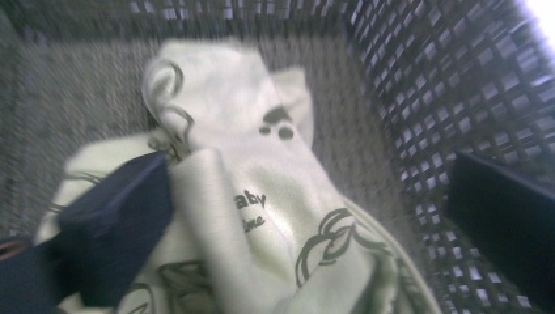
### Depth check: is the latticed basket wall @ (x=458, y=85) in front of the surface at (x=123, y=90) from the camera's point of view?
yes

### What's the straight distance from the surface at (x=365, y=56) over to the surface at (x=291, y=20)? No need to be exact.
7 centimetres

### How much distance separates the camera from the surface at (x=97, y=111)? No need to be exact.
19 centimetres

